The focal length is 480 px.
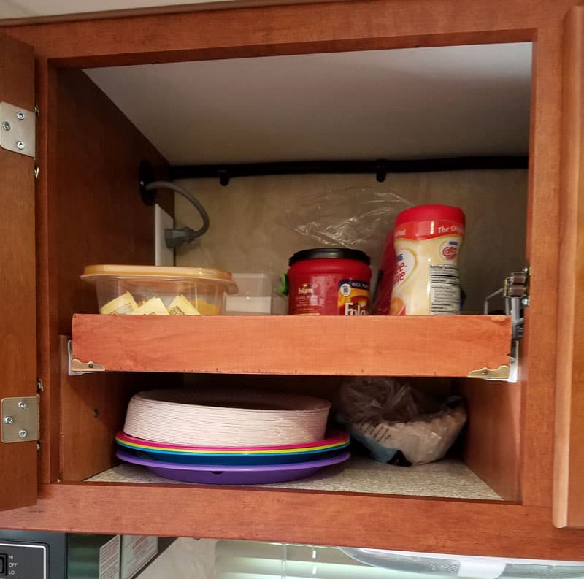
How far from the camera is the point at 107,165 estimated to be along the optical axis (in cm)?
76

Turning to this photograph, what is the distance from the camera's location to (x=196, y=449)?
0.61 m

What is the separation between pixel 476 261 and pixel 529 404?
1.67 ft

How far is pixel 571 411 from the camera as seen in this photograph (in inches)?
19.4

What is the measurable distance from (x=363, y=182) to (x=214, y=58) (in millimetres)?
494

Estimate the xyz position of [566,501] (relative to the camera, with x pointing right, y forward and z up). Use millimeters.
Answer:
(284, 497, -219)

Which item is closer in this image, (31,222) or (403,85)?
(31,222)

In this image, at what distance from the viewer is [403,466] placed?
0.74 m

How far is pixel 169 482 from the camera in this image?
617mm

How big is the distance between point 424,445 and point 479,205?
0.51 meters

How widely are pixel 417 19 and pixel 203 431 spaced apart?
560mm

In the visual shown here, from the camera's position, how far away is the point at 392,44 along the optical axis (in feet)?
1.87

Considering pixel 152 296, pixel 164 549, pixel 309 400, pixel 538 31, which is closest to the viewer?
pixel 538 31

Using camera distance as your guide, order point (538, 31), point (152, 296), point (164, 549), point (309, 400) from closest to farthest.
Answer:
point (538, 31) < point (152, 296) < point (309, 400) < point (164, 549)

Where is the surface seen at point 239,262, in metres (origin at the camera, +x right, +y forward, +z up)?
(-0.12, 1.05, 0.06)

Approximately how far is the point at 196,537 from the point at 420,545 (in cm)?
26

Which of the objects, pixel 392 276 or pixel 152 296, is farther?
pixel 392 276

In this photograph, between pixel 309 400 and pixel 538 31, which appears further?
pixel 309 400

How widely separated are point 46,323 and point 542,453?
583 millimetres

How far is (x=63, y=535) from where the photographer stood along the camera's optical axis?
24.4 inches

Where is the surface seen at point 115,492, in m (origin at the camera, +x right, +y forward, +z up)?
(-0.21, 0.58, -0.24)

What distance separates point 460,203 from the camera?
0.99 m

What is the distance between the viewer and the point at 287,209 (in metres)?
1.03
